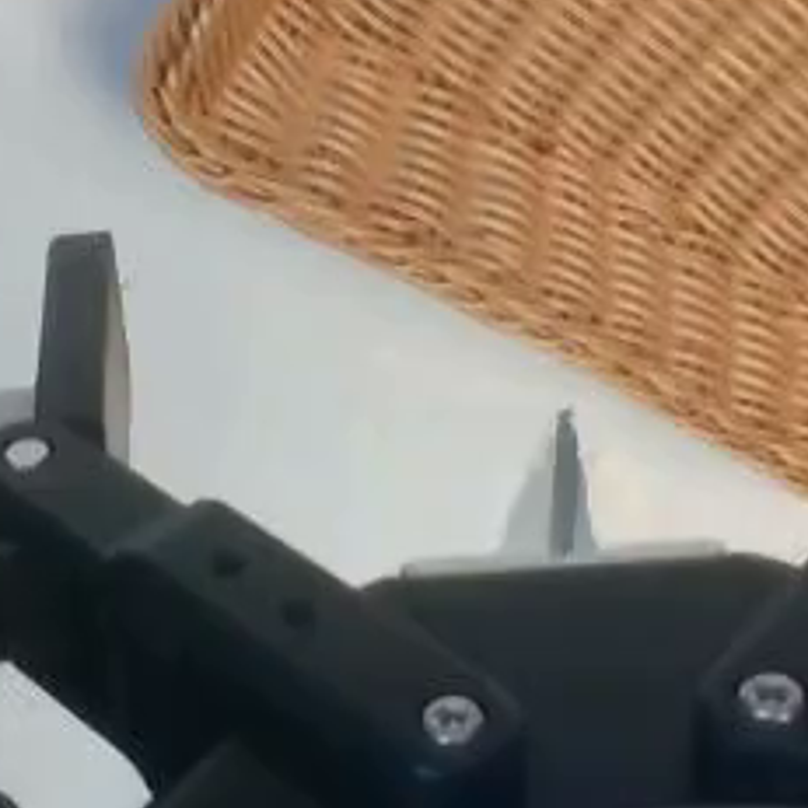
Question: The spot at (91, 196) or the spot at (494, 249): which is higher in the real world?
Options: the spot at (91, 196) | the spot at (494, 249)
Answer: the spot at (494, 249)

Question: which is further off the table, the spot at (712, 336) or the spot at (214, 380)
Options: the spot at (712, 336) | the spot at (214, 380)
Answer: the spot at (712, 336)

